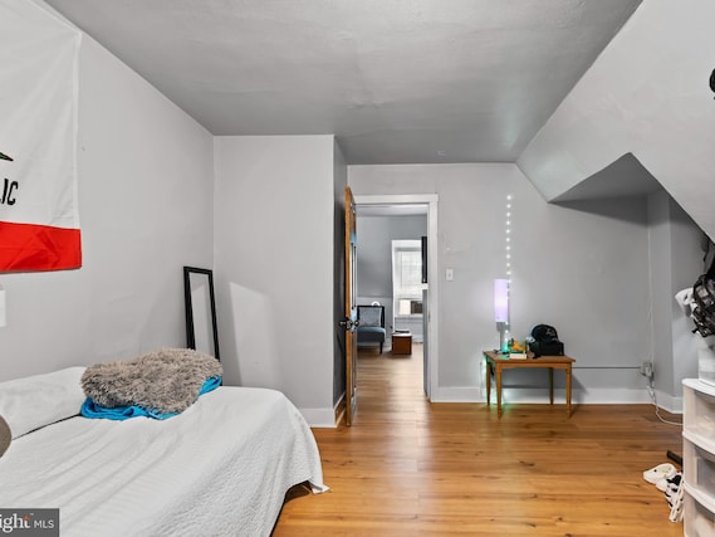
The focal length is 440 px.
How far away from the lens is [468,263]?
4.45 meters

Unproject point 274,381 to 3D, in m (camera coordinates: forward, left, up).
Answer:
(3.69, 0.69, -0.94)

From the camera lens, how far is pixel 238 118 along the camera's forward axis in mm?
3346

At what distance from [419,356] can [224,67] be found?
222 inches

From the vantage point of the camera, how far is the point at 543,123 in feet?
10.9

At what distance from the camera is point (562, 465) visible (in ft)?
9.08

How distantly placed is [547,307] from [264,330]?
277 centimetres

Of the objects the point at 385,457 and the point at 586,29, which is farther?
the point at 385,457

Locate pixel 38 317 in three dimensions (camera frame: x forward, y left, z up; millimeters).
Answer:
(1934, 1360, -209)

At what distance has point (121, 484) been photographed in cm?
125

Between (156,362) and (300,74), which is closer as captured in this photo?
(156,362)

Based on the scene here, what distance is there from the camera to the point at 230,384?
370 cm

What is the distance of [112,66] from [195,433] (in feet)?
6.51

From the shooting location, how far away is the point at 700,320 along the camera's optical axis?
2.26m

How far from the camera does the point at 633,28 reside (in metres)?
1.94

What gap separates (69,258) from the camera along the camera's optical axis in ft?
6.76

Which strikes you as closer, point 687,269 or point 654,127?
point 654,127

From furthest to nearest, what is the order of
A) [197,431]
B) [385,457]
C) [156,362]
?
[385,457]
[156,362]
[197,431]

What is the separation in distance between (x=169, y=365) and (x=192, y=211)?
5.30ft

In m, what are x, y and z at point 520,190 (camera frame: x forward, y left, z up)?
(4.42, -1.67, 0.79)

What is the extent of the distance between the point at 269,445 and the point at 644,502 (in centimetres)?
200

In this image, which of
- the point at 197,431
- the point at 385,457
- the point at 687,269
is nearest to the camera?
the point at 197,431

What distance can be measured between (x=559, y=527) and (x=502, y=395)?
2128 millimetres
